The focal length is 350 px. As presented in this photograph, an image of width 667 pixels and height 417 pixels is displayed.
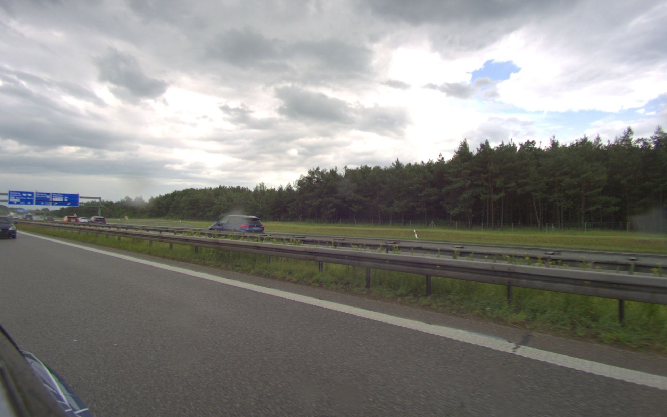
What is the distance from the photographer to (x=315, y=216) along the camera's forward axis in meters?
72.2

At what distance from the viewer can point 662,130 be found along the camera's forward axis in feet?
128

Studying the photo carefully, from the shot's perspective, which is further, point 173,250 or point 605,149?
point 605,149

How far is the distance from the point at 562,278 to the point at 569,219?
58378mm

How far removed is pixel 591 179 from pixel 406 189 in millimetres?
23857

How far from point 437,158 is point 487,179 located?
58.9 ft

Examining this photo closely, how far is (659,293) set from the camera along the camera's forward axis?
3.94m

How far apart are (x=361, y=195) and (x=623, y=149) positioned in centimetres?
3674

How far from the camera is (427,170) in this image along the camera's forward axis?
55302 mm

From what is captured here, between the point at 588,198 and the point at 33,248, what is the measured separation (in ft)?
162

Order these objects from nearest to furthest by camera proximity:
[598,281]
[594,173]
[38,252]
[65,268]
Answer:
[598,281]
[65,268]
[38,252]
[594,173]

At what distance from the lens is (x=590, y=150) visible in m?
42.5

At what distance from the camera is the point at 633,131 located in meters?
45.7

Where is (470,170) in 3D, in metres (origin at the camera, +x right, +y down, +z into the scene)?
(20.73, -5.26, 50.50)

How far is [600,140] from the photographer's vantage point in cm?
4750

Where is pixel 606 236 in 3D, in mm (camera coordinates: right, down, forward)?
(24480, 2501, 30482)

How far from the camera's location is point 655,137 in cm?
4083

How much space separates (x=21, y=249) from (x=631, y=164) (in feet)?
186

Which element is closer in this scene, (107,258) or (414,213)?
(107,258)

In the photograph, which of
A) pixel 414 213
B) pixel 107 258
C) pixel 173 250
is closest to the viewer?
pixel 107 258

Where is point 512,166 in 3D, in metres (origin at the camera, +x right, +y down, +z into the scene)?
(25.10, -5.39, 47.30)

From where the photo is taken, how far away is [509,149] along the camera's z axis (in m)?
47.6
